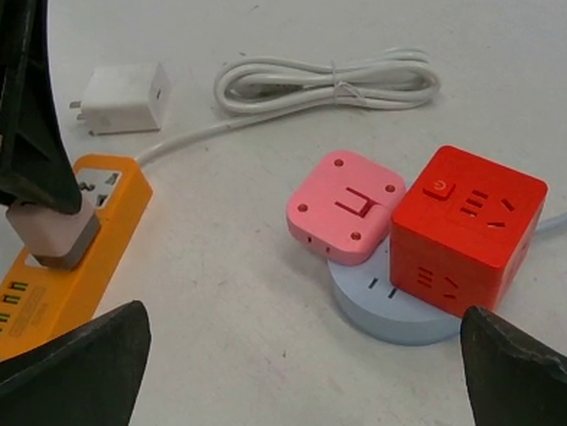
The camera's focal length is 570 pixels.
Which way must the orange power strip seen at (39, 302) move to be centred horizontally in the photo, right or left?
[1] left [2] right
2
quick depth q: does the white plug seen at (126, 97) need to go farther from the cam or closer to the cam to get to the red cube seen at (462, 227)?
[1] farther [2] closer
2
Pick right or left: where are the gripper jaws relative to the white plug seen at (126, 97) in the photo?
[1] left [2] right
2
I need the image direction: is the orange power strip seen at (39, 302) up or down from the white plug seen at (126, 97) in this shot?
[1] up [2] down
2
